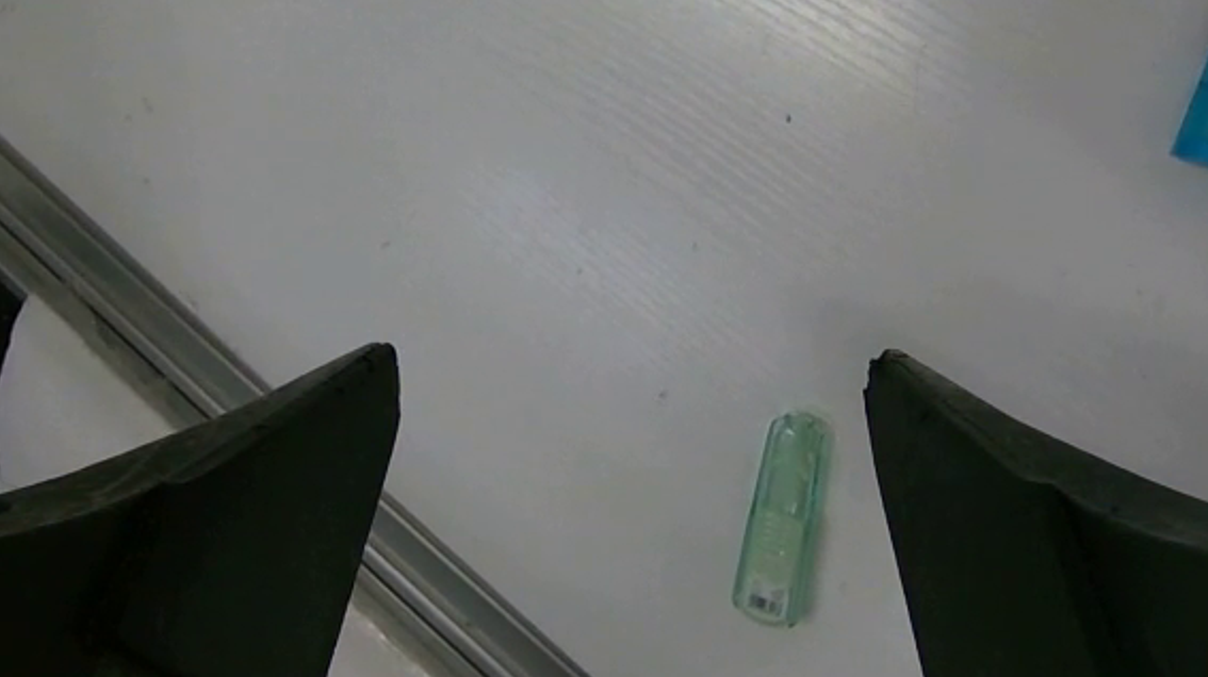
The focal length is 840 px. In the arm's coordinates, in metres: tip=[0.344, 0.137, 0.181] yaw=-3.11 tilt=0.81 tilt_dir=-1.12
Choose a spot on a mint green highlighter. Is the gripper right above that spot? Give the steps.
Mint green highlighter: pixel (774, 582)
Going straight down, the gripper lands at: (827, 250)
Gap right in the picture ≈ -0.014 m
Gap up in the picture ≈ -0.127 m
Picture right, in the arm's axes = (cos(yaw), sin(yaw)) = (cos(-3.11), sin(-3.11)) = (-1.000, -0.032)
Picture up, in the arm's axes = (-sin(yaw), cos(yaw)) = (0.032, -1.000)
Move = gap right · picture right + gap up · picture up = -0.014 · (-1.000, -0.032) + (-0.127) · (0.032, -1.000) = (0.010, 0.127) m
Target = tip + move = (0.344, 0.137) + (0.010, 0.127) = (0.354, 0.264) m
Distance to move = √(0.010² + 0.127²) = 0.127 m
Lined up (within 0.02 m)? 0.127 ≥ 0.02, so no
